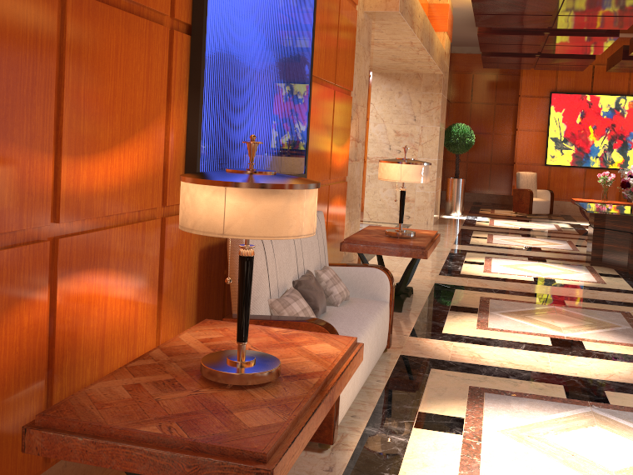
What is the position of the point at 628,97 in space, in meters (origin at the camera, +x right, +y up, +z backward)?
(7.14, 3.19, -16.75)

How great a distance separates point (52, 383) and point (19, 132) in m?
0.85

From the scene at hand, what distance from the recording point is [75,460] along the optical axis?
6.66 feet

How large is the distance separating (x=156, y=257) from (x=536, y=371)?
2.84 metres

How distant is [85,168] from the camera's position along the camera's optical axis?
251 cm

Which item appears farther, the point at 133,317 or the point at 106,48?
the point at 133,317

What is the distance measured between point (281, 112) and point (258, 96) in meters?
0.46

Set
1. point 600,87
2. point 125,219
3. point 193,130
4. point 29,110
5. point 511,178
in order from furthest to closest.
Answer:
point 511,178
point 600,87
point 193,130
point 125,219
point 29,110

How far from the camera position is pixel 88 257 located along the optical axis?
102 inches

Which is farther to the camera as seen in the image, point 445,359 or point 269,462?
point 445,359

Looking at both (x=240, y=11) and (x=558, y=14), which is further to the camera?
(x=558, y=14)

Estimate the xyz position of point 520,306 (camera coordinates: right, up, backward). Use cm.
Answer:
(187, -63, -684)

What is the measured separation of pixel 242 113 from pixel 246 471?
2.30 meters

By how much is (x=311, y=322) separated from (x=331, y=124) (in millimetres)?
3088

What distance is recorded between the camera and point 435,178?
528 inches

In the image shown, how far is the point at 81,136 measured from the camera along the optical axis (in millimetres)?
2464

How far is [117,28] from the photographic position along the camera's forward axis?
262 centimetres

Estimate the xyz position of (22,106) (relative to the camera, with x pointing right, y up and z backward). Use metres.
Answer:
(-0.87, 0.39, -2.14)

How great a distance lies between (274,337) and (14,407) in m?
1.05

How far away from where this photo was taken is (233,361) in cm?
245

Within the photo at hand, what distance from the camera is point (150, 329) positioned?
3134 millimetres

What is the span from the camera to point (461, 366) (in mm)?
4867

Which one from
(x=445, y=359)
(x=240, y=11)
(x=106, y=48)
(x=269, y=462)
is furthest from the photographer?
(x=445, y=359)
